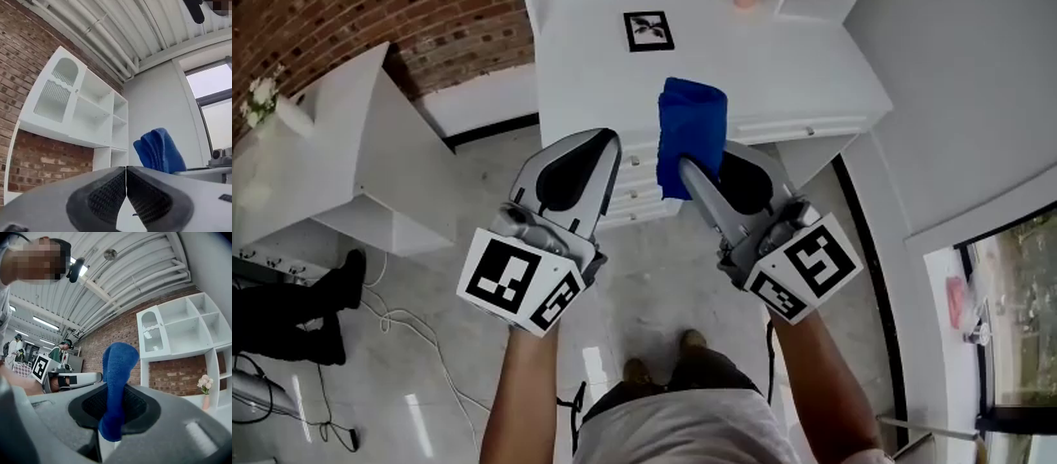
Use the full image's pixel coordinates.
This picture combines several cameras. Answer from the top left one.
| sensor-to-cloth at (160, 150) distance | 12.6 centimetres |
| the point at (185, 133) z-depth | 106.5 centimetres |
| dist the cloth at (160, 150) to the point at (155, 52) | 214.1 centimetres |
| closer: the point at (146, 107) or the point at (113, 147) | The point at (113, 147) |
| greater camera distance (the point at (138, 18), the point at (155, 52)) | The point at (155, 52) |
| the point at (163, 136)-to-point at (104, 122) depth gap | 92.0 centimetres |
